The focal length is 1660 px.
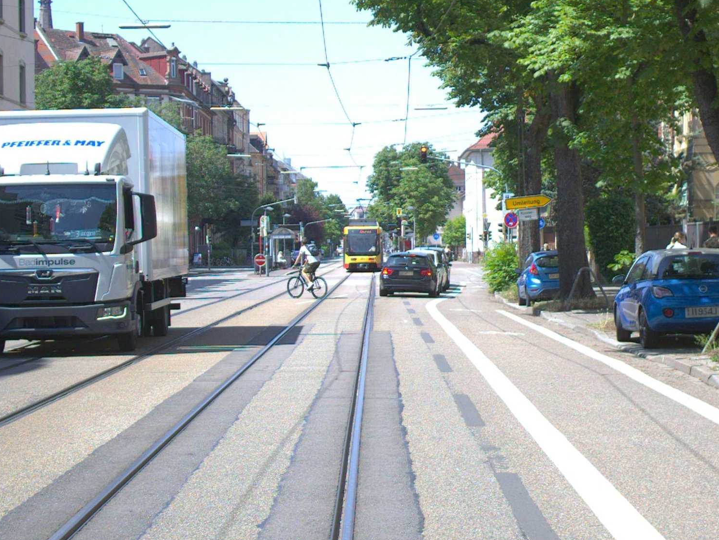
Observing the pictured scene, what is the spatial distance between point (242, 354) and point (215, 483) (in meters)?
12.2

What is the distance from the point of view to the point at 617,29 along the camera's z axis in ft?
92.2

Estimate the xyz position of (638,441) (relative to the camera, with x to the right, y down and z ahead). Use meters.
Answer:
(2.16, 1.32, 12.79)

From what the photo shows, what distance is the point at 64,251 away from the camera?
77.3ft

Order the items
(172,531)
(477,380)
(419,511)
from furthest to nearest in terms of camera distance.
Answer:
(477,380), (419,511), (172,531)

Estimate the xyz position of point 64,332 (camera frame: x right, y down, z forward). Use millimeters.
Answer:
(-4294, 903, 24243)

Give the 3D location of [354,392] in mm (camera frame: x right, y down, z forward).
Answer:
(-45, 1205, 16465)

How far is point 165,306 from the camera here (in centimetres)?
2544

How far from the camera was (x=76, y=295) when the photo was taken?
77.9 ft

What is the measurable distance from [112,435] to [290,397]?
3.41 m

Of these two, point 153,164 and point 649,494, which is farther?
point 153,164

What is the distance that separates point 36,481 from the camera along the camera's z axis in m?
10.6

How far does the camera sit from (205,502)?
9575 mm

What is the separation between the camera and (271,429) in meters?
13.3

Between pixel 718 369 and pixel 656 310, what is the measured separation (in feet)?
17.7

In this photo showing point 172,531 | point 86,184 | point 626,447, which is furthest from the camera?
point 86,184

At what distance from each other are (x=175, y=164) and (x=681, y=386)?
36.3 feet

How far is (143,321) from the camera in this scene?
23.8 meters

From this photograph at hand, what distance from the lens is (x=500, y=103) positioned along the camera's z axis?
193 feet

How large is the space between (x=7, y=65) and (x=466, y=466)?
6766 cm

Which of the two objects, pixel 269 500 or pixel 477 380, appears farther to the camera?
pixel 477 380

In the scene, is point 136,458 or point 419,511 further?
point 136,458

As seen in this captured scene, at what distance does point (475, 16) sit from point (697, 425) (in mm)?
31565
